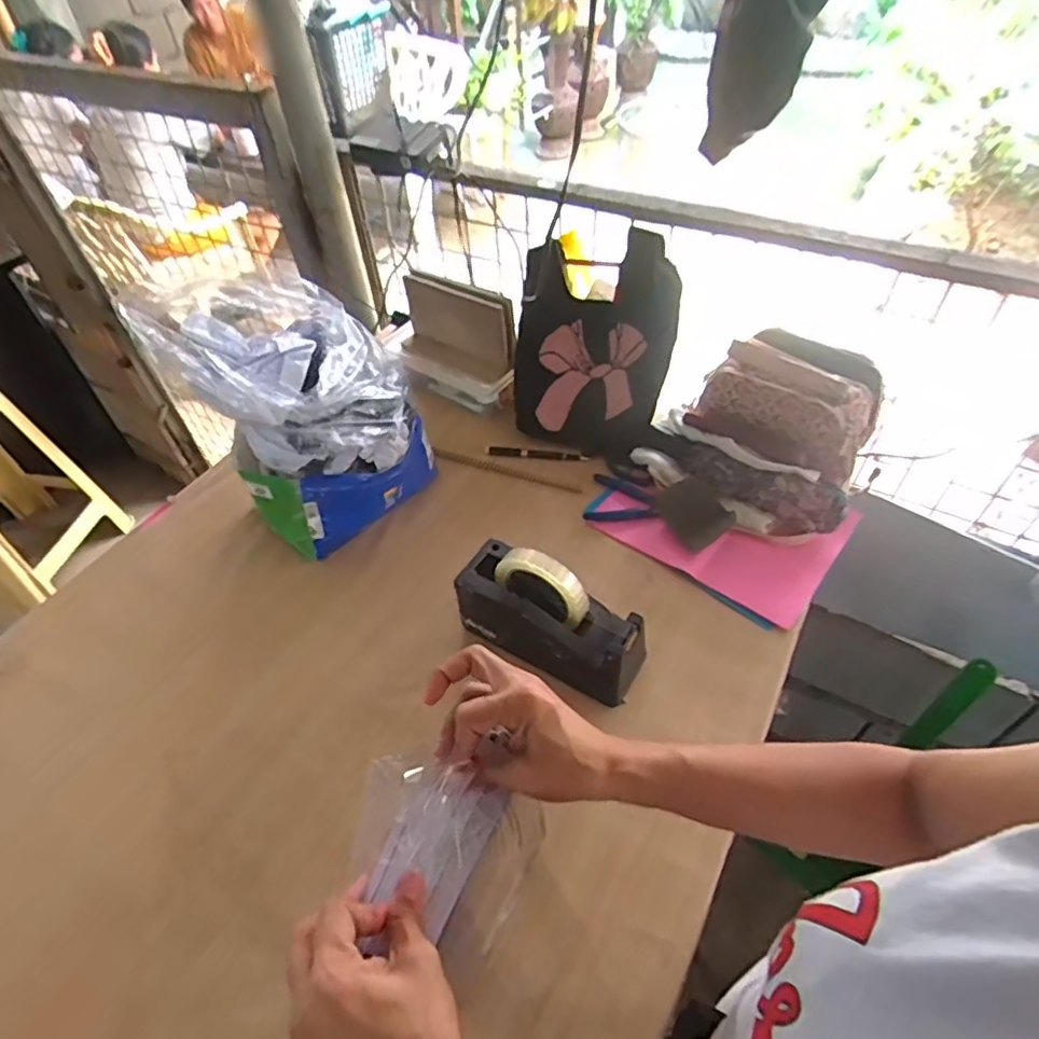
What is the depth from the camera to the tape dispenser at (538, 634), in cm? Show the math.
Edges: (461, 570), (642, 666)
Actual span across the view ≈ 21.4 cm
Apparent span = √((642 − 461)² + (666 − 570)²) = 205 px
Focal length ≈ 640 px
Distance = focal length × actual span / apparent span = 640 × 21.4 / 205 = 66.8 cm
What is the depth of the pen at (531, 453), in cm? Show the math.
Edges: (487, 451), (588, 458)
Actual span across the view ≈ 14.6 cm
Apparent span = √((588 − 487)² + (458 − 451)²) = 101 px
Distance = focal length × actual span / apparent span = 640 × 14.6 / 101 = 92.5 cm
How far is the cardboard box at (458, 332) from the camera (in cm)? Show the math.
Edges: (460, 283), (460, 402)
Actual span across the view ≈ 18.5 cm
Apparent span = 402 − 283 = 119 px
Distance = focal length × actual span / apparent span = 640 × 18.5 / 119 = 99.5 cm
